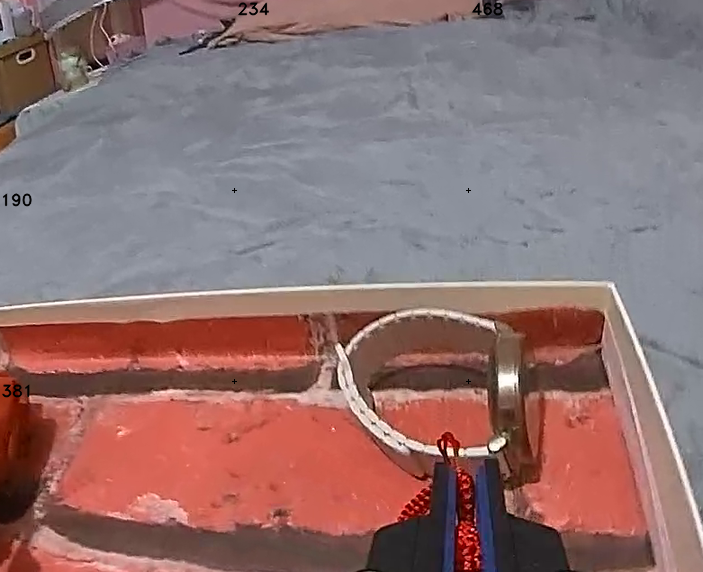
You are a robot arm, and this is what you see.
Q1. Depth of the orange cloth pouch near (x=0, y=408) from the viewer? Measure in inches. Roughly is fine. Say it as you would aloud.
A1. eight inches

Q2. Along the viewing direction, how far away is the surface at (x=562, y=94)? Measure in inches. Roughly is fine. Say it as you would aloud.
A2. twenty-two inches

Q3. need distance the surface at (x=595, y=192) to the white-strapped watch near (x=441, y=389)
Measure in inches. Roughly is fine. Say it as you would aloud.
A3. eight inches

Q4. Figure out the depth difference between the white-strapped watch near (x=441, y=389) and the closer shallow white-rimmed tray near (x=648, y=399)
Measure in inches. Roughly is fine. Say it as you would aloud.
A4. two inches

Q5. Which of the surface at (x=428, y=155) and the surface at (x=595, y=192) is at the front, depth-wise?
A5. the surface at (x=595, y=192)

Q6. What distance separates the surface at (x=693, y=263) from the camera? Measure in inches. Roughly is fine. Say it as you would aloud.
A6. ten inches

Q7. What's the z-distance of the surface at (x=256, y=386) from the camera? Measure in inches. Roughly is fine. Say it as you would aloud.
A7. nine inches

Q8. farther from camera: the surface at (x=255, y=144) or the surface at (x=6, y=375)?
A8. the surface at (x=255, y=144)

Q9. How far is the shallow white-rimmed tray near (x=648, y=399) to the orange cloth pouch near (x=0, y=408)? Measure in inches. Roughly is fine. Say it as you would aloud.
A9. ten inches

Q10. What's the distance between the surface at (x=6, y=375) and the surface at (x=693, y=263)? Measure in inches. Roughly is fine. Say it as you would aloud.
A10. fourteen inches

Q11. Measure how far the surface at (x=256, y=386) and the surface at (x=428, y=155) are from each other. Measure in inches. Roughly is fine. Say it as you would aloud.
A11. ten inches

